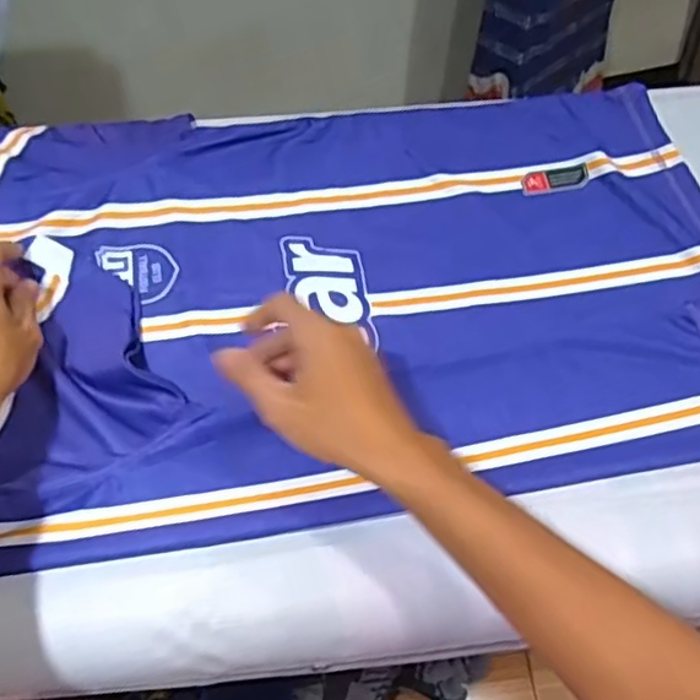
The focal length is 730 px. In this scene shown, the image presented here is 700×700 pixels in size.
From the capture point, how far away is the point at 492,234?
0.613 m

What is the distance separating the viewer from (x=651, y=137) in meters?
0.654

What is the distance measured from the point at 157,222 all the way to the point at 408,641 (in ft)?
1.274

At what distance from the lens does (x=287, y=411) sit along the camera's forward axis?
1.466 ft

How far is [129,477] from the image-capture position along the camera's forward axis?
512 millimetres

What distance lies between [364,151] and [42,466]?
0.371m

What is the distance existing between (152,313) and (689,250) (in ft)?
1.456

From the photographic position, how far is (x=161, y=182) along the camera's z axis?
0.626 m

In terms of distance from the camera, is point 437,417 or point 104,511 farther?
point 437,417

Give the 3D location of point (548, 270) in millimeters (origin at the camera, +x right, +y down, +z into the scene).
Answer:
(164, -65, 602)

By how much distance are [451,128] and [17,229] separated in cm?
38.2

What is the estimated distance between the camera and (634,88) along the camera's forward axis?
0.662 metres

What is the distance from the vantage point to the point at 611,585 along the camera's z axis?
0.393 m

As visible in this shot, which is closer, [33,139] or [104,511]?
[104,511]

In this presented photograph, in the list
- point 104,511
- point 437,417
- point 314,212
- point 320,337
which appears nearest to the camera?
point 320,337

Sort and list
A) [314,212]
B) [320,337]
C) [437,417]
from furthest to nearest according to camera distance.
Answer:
1. [314,212]
2. [437,417]
3. [320,337]

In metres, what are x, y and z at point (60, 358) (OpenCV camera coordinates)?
(-0.218, 0.007, 0.545)

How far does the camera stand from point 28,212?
1.968 feet

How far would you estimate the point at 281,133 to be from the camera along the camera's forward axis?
0.639m

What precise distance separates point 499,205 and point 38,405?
0.407 metres

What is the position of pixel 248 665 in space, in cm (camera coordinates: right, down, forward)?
(-6.9, 21.4, 48.4)
